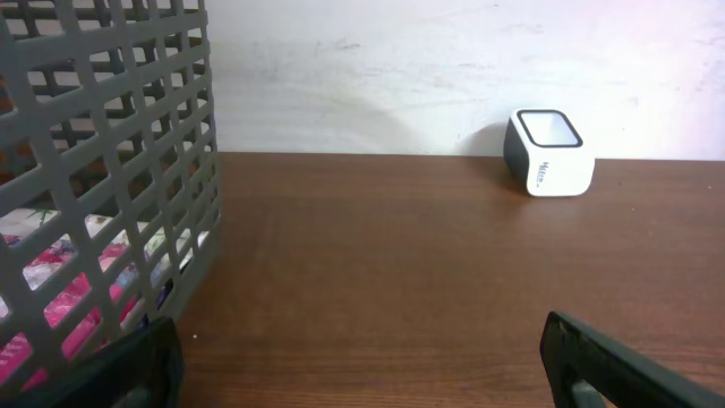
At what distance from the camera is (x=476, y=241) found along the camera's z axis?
42.2cm

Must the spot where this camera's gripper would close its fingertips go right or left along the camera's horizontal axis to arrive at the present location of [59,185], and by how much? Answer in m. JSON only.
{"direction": "left", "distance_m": 0.137}

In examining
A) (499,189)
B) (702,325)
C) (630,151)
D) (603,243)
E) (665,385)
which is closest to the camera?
(665,385)

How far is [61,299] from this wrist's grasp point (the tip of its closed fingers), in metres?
0.184

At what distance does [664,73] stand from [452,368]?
22.86 inches

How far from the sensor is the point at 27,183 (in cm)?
15.1

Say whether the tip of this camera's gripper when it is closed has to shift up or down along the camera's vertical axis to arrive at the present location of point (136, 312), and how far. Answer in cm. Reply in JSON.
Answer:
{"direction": "down", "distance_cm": 3.7}

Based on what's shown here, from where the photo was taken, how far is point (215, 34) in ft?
1.788

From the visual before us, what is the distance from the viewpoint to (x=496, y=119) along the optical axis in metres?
0.601

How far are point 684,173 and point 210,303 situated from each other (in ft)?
2.355

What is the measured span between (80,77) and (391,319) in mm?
269

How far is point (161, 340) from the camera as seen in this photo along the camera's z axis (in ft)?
0.292

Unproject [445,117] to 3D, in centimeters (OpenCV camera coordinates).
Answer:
(13.3, -14.4, 60.1)

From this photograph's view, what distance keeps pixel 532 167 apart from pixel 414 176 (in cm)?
16.7

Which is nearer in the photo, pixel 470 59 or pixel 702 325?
pixel 702 325

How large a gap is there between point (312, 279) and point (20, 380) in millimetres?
227

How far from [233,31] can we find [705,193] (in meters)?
0.732

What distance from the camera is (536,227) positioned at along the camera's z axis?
17.70 inches

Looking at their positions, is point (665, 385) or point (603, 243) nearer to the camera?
point (665, 385)

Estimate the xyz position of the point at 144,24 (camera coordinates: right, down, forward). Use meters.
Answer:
(-0.130, -0.107, 0.215)

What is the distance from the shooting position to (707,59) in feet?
1.786

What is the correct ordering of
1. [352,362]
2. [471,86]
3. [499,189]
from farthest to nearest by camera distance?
[471,86], [499,189], [352,362]

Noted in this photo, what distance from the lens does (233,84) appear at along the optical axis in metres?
0.583

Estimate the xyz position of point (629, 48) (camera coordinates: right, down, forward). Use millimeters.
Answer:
(392, -233, 539)

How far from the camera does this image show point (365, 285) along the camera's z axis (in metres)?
0.358

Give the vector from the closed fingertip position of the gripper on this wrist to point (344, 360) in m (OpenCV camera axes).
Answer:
(-0.014, 0.087, 0.189)

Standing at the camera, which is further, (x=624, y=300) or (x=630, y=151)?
(x=630, y=151)
